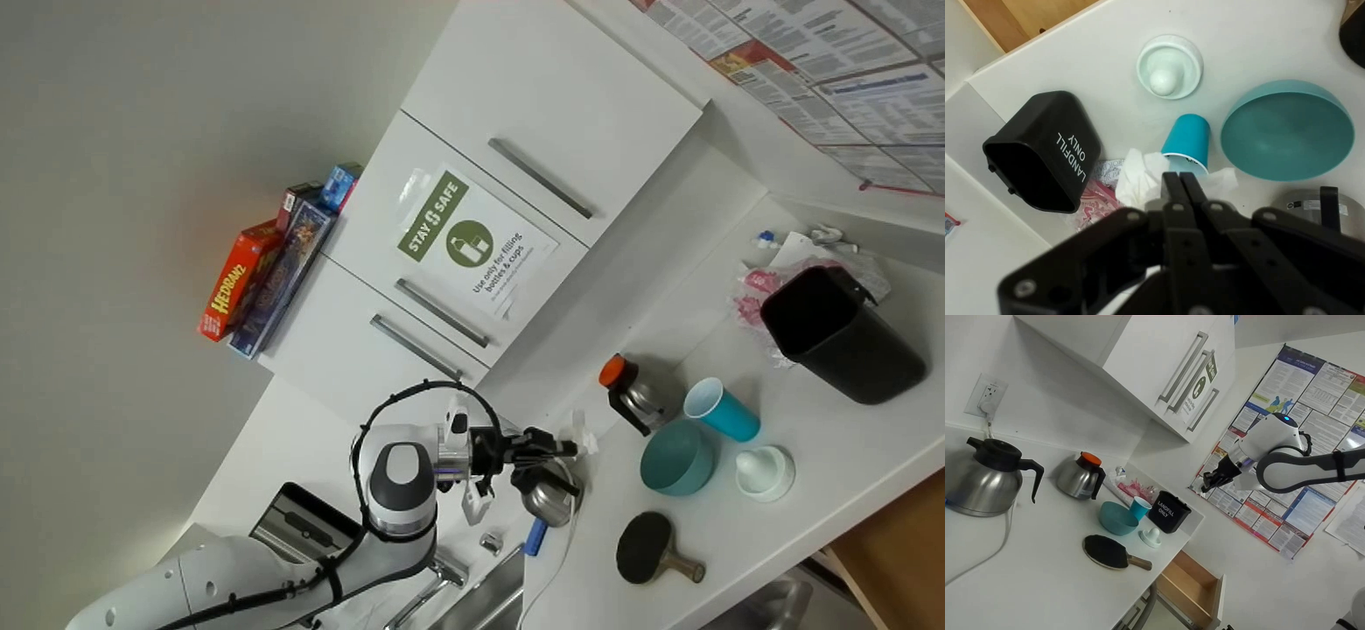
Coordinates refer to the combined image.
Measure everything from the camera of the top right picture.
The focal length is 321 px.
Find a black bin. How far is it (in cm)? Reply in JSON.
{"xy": [1059, 127], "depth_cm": 56.5}
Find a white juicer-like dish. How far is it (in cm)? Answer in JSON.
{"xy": [1171, 66], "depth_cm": 46.5}
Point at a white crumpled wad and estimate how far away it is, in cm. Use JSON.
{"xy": [1138, 179], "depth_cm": 18.3}
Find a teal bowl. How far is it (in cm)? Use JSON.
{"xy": [1287, 136], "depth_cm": 51.5}
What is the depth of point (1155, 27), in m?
0.46
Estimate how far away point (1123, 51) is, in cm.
50.7
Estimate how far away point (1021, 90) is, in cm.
64.7
